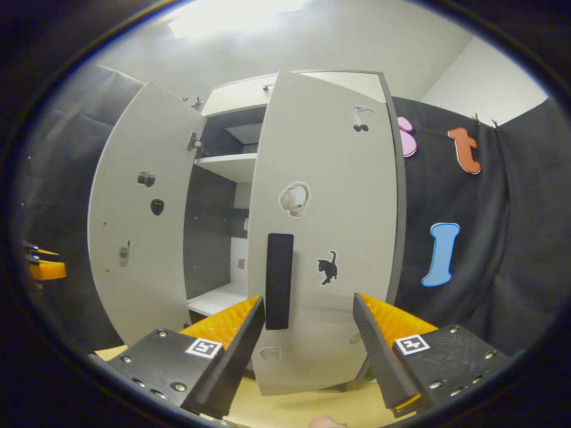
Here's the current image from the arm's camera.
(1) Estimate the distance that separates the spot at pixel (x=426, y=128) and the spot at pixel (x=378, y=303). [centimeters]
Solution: about 89.1 cm
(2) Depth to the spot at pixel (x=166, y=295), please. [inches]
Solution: about 13.8 in
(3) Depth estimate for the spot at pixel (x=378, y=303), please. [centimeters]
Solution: about 11.7 cm
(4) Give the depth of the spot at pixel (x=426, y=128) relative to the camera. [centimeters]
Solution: about 59.5 cm
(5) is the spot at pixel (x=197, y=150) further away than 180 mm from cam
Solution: yes
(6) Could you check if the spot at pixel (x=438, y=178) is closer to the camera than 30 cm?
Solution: no
